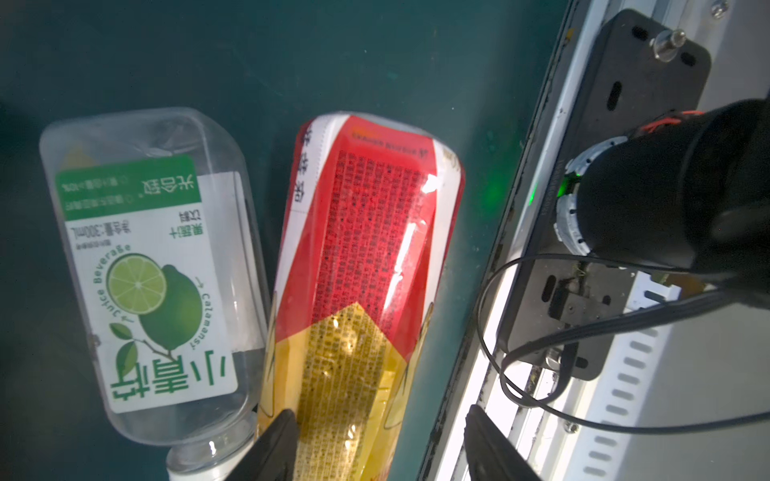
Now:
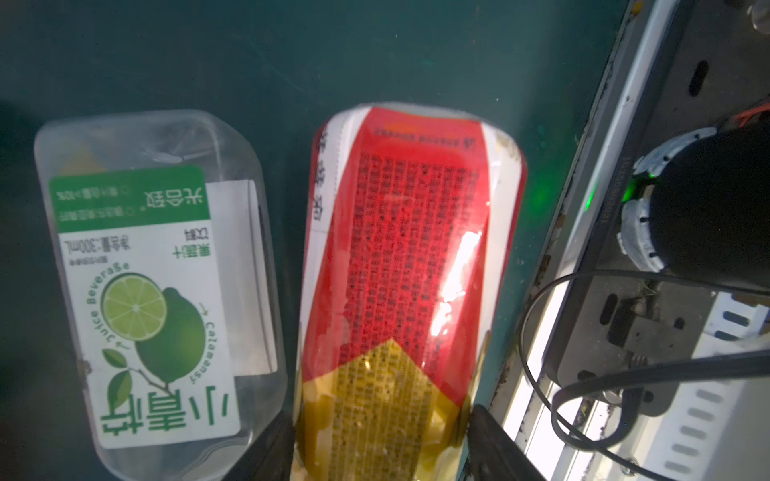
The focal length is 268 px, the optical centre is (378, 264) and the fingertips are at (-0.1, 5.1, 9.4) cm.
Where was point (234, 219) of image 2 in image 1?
[223, 204]
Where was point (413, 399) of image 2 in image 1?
[371, 352]
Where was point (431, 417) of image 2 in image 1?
[385, 366]
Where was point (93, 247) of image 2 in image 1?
[97, 232]
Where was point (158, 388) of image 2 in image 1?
[162, 355]
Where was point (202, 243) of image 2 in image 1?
[195, 223]
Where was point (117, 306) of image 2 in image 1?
[121, 284]
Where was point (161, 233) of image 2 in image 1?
[158, 216]
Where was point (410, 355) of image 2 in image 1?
[371, 315]
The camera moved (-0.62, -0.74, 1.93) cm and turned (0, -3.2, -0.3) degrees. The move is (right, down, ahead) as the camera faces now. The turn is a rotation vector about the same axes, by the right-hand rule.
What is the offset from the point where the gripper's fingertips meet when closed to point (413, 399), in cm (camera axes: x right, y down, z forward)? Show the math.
Same point in image 1: (371, 352)
Lens distortion: small
Without the rotation = (371, 352) rotated by (0, 3.2, 0.3) degrees = (386, 352)
Parallax in y = 352 − 399 = -47 px
Pixels from centre = 352 − 264 = 88 px
Depth = (focal length × move down − pixels from centre × move ahead) / parallax = (268 × (-0.74) − 88 × 1.93) / (-47) = (-198.32 − 169.84) / (-47) = -368.16 / (-47) = 7.8 cm
Right of the camera ≈ 1.0 cm
Down from the camera ≈ 3.7 cm
From the fingertips = (right, down, depth) − fingertips = (1.0, 3.7, 7.8) − (-0.1, 5.1, 9.4) = (1.1, -1.4, -1.6) cm
Would closing now pinch that exact spot? no
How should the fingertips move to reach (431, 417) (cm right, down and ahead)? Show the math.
Same point in image 1: (385, 366)
Lens distortion: small
Without the rotation = (385, 366) rotated by (0, 3.2, 0.3) degrees = (399, 366)
Parallax in y = 366 − 417 = -51 px
Pixels from centre = 366 − 264 = 102 px
Depth = (focal length × move down − pixels from centre × move ahead) / parallax = (268 × (-0.74) − 102 × 1.93) / (-51) = (-198.32 − 196.86) / (-51) = -395.18 / (-51) = 7.7 cm
Right of the camera ≈ 1.5 cm
Down from the camera ≈ 4.1 cm
From the fingertips = (right, down, depth) − fingertips = (1.5, 4.1, 7.7) − (-0.1, 5.1, 9.4) = (1.6, -1.0, -1.7) cm
Would closing now pinch that exact spot? maybe
